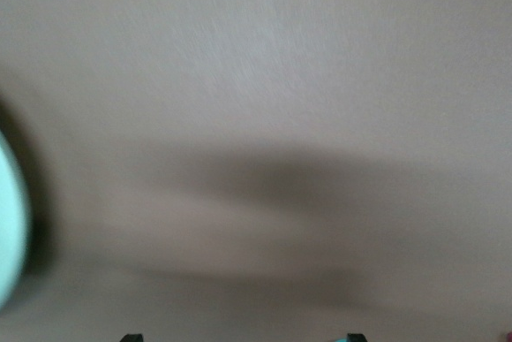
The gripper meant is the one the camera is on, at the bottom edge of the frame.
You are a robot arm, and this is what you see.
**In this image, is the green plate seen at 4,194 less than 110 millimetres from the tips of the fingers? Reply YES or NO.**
NO

